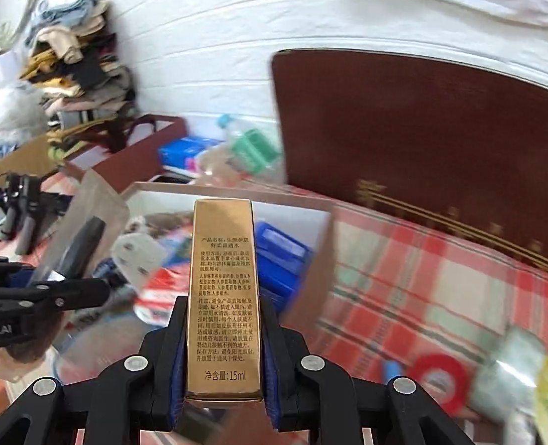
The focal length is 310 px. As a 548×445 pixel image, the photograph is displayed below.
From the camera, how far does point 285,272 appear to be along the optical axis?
22.3cm

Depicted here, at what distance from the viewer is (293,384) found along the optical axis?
0.07m

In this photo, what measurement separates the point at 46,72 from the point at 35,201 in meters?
0.38

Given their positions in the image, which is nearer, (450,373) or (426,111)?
(450,373)

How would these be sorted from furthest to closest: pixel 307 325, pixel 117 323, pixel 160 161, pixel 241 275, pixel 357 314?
1. pixel 160 161
2. pixel 357 314
3. pixel 307 325
4. pixel 117 323
5. pixel 241 275

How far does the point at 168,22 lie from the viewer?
0.54 meters

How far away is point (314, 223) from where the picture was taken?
1.112 ft

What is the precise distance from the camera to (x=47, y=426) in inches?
1.61

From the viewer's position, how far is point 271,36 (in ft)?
1.45

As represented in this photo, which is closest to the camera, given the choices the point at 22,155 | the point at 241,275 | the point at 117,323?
the point at 241,275

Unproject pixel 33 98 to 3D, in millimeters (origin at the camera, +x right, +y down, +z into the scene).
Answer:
(-909, -497, 844)

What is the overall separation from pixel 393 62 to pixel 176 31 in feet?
1.51

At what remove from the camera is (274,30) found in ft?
1.41

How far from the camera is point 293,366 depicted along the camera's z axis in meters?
0.08

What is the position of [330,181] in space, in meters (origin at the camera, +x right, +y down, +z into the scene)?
(0.099, -0.071, 0.528)

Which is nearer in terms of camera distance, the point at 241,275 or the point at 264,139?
the point at 241,275

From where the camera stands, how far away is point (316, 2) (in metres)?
0.36

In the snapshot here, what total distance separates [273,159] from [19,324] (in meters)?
0.52

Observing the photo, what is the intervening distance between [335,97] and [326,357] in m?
0.35

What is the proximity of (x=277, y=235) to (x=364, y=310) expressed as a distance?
163 millimetres

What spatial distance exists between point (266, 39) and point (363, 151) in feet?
0.80

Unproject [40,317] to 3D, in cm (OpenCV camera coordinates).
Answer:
(-11.4, 4.8, 11.4)

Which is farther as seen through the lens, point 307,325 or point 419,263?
point 419,263
